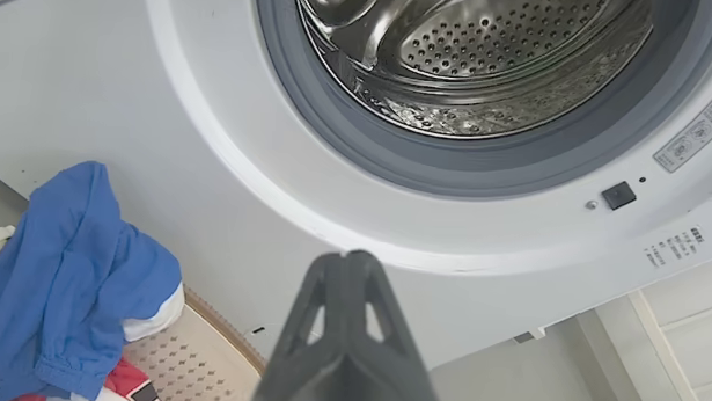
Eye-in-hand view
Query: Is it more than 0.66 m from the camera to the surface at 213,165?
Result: No.
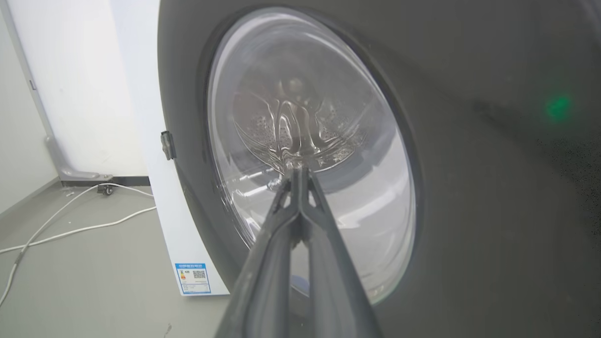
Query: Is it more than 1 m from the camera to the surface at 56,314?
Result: No.
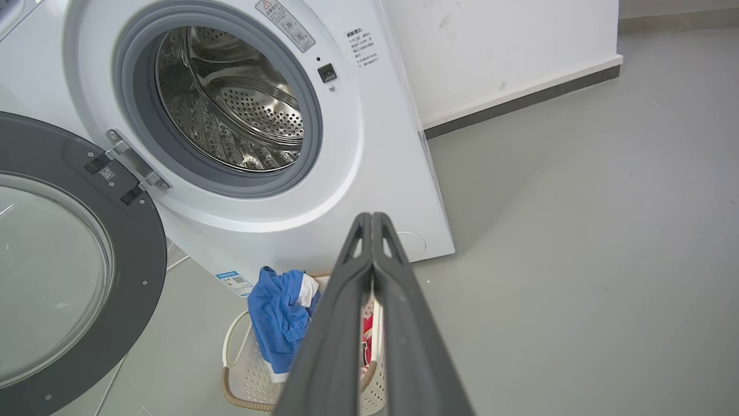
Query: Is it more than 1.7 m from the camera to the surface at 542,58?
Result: No.
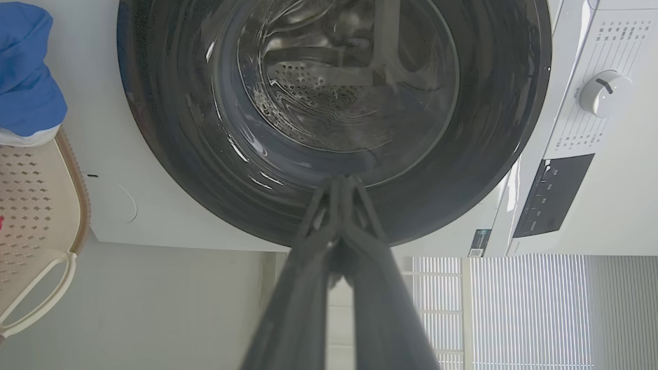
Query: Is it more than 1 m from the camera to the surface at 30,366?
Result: No.
